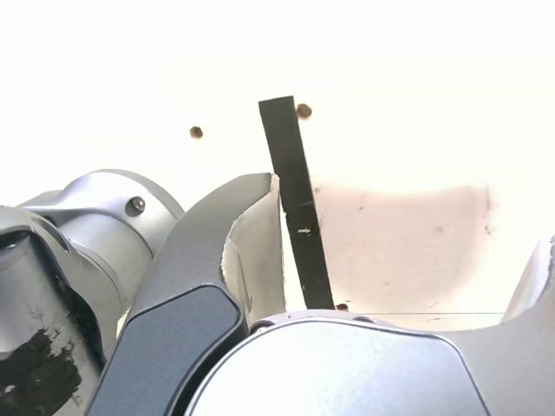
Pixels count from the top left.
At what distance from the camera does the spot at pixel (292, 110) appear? Around 180 millimeters.
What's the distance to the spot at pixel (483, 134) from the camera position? Around 165 millimeters.
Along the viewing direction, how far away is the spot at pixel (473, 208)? Around 183 millimeters.
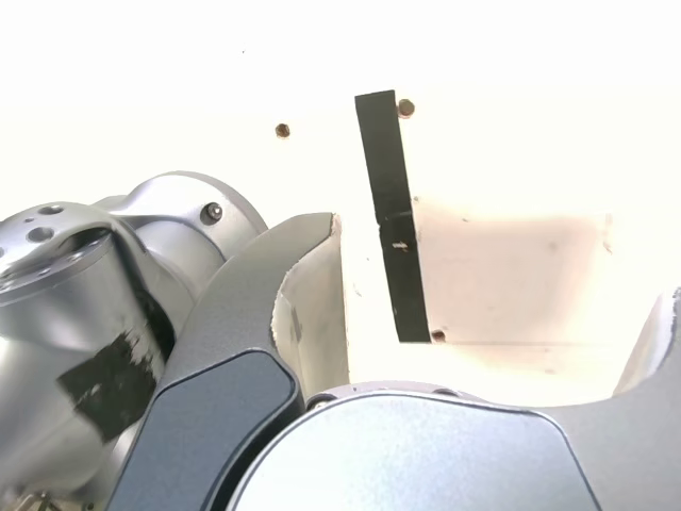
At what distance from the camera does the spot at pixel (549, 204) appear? Around 201 millimeters.
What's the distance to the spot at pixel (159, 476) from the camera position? Around 58 millimeters.
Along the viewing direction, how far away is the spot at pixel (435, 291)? Around 240 millimeters.
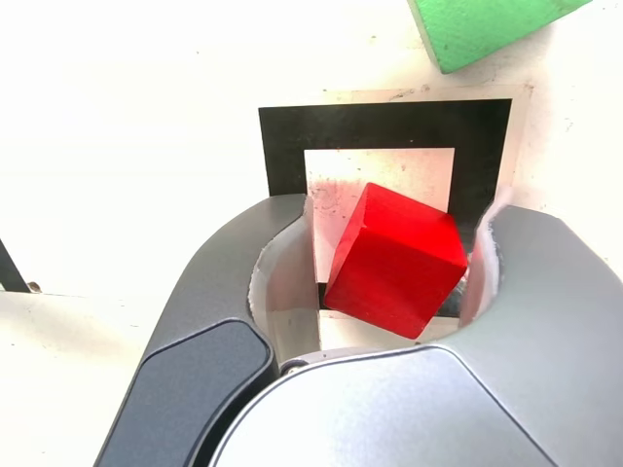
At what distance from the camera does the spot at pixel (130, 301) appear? Around 229 millimeters.
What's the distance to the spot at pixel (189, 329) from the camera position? Around 75 millimeters.
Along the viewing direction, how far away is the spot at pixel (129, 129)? Around 173 millimeters.
